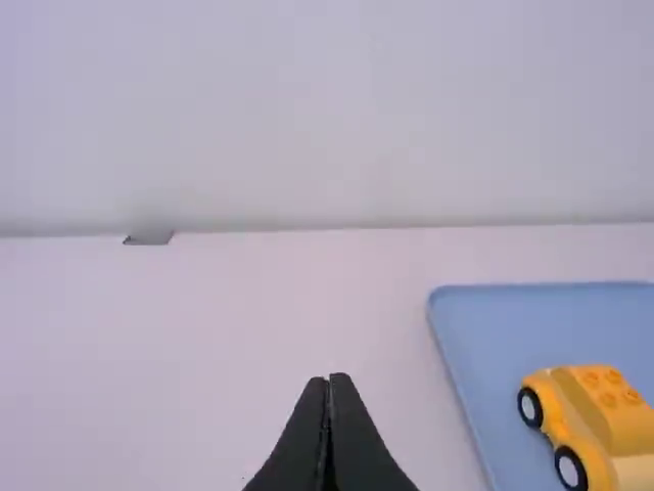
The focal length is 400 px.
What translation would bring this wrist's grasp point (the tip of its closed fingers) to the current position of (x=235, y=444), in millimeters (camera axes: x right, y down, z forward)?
(-69, 109, 200)

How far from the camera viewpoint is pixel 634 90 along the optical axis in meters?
0.512

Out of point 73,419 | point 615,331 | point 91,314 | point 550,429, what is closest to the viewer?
point 550,429

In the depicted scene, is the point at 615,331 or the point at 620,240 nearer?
the point at 615,331

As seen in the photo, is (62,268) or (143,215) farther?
(143,215)

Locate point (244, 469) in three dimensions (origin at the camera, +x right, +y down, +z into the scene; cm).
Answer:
(-5.9, 15.3, 27.9)

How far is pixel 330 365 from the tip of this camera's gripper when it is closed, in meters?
0.273

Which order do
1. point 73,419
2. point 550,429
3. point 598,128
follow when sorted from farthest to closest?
point 598,128
point 73,419
point 550,429

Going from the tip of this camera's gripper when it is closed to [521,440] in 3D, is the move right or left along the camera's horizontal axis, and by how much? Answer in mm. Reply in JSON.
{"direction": "right", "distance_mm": 141}

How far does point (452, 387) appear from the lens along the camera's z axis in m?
0.337

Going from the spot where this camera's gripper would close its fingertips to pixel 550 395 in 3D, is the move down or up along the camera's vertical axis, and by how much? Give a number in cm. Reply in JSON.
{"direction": "down", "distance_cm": 6.7}

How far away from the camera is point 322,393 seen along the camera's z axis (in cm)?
8.2

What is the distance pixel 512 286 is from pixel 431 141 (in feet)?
0.726

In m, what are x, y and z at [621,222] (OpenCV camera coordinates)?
(0.449, -0.043, 0.607)

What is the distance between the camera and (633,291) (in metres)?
0.440

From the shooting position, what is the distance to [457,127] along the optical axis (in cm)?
53.1

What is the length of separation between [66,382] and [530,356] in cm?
41.1

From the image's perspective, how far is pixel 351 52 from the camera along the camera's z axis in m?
0.484

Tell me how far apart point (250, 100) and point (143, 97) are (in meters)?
0.136

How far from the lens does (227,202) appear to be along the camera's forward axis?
0.578 m

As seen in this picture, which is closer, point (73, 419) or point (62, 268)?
point (73, 419)

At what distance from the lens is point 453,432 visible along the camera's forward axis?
30.1cm

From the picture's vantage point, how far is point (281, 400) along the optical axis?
1.074ft

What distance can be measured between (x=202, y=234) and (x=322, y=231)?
0.562ft

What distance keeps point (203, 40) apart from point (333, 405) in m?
0.509

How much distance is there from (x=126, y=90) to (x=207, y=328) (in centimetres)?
32.6

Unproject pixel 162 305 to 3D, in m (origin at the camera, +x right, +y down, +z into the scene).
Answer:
(-0.180, 0.060, 0.435)
